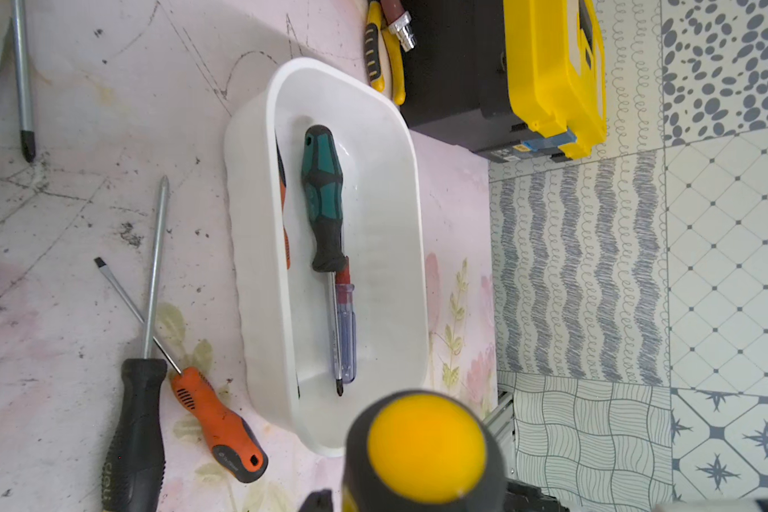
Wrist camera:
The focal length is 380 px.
With y measured upward from the image's bottom edge, which of the black screwdriver at <134, 436> or the green-black screwdriver at <323, 199> comes first when sorting by y descending? the green-black screwdriver
In a mirrored, selfie-style preview of this shot, which way from the yellow end cap at <425, 446> is the black screwdriver at <134, 436>: left or right? right
Would the black screwdriver at <134, 436> get closer to the centre if the camera's view shifted left? yes
Cutting a taut straight cable from the camera to each object, which object, the yellow end cap at <425, 446> or the black screwdriver at <134, 436>, gets the shorter cable? the yellow end cap
